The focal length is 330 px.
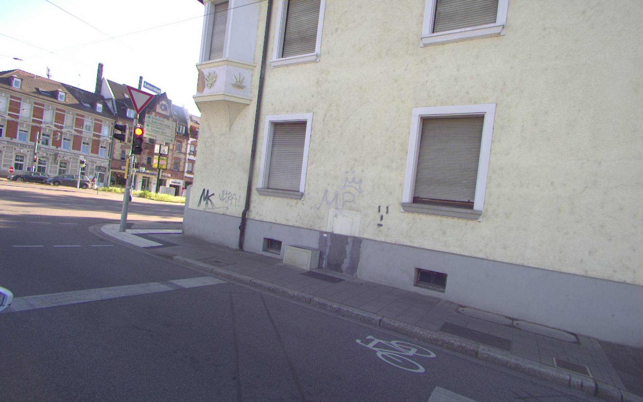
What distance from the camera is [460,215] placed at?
6.16 meters

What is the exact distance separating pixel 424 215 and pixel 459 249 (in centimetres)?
91

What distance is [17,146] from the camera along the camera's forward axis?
44.4 m

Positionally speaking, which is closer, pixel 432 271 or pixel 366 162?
pixel 432 271

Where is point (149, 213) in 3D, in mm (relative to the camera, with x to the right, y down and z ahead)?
(-9635, 194, 18401)

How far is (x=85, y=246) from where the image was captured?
24.7 ft

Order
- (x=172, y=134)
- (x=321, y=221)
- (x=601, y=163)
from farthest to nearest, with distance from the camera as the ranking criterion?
1. (x=172, y=134)
2. (x=321, y=221)
3. (x=601, y=163)

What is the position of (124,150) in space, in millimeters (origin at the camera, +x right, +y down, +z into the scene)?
(-33810, -9751, 56238)

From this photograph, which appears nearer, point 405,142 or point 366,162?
point 405,142

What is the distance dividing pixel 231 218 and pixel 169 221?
807 cm

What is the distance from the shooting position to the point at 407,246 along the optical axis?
6738 millimetres

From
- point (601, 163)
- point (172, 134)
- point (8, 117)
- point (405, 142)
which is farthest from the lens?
point (8, 117)

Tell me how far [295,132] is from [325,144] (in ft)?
3.73

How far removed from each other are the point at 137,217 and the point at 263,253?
1000 cm

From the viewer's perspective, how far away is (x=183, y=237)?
33.3ft

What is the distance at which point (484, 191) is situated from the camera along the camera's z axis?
608 centimetres

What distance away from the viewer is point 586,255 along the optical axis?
526cm

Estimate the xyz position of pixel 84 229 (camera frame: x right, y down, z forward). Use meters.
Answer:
(-7.09, 0.57, 9.83)

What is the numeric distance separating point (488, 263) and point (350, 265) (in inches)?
108

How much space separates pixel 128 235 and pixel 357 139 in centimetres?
720

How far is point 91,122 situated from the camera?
51871 mm

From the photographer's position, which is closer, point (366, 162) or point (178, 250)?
point (366, 162)

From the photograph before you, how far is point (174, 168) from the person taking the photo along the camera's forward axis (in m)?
65.2
